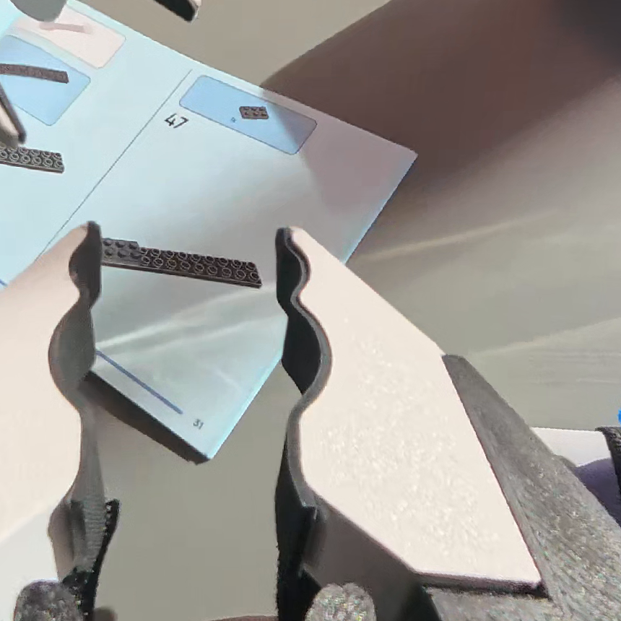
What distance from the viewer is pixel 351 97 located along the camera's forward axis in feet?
0.736

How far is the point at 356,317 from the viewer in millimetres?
107

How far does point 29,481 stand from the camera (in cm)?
6.7

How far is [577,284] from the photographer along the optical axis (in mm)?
195

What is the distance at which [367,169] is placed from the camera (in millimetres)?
213

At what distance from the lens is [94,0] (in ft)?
0.821

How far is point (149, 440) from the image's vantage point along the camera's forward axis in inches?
7.09

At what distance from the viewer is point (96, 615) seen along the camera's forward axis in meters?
0.163

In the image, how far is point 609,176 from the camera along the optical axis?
20.8cm
